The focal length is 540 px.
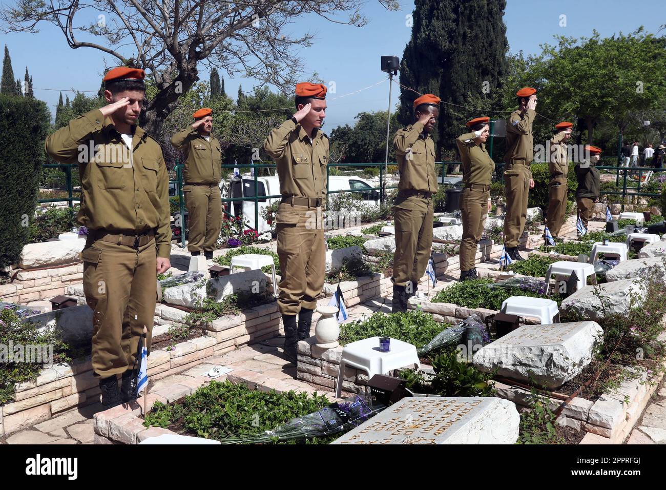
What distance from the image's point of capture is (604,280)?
21.0 feet

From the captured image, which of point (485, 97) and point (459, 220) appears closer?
point (459, 220)

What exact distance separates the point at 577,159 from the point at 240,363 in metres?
9.67

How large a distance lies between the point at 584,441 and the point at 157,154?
3.44m

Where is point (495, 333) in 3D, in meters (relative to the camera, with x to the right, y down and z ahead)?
(1.54, 0.85, 5.09)

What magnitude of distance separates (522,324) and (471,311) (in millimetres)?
637

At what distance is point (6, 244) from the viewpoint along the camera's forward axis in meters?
6.46

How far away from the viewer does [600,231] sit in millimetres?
10672

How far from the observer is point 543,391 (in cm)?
365

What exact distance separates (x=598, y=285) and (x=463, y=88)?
3087 cm

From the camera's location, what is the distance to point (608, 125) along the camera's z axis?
109 feet

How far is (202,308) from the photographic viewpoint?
5398 millimetres

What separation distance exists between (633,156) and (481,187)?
22.6 m

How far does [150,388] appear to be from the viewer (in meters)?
4.11

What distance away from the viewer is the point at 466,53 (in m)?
33.7

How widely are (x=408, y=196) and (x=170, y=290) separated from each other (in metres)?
2.80

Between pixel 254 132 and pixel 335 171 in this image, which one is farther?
pixel 254 132

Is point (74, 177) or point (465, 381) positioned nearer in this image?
point (465, 381)

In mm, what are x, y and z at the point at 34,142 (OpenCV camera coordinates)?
(-3841, -1320, 6879)

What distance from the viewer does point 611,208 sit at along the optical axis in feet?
46.7

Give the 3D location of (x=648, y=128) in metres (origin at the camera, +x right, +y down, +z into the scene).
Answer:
(19.88, -7.35, 33.75)
